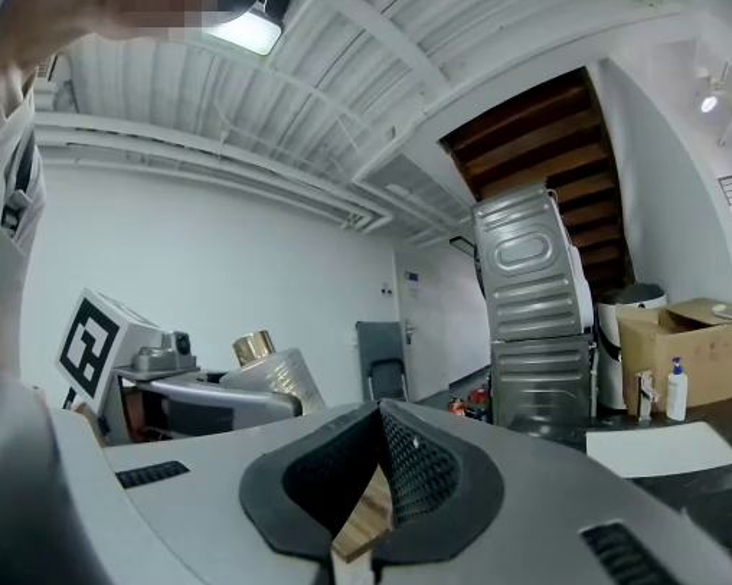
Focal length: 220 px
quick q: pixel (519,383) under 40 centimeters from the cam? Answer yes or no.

No

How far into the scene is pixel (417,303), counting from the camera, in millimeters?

2974 millimeters.

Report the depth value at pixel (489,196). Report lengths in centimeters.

The depth is 169.8 centimeters.

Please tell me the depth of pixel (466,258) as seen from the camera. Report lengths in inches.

169.3 inches, roughly.

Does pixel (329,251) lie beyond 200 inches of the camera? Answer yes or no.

No

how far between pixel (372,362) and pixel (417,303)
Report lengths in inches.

My estimate is 49.3 inches.

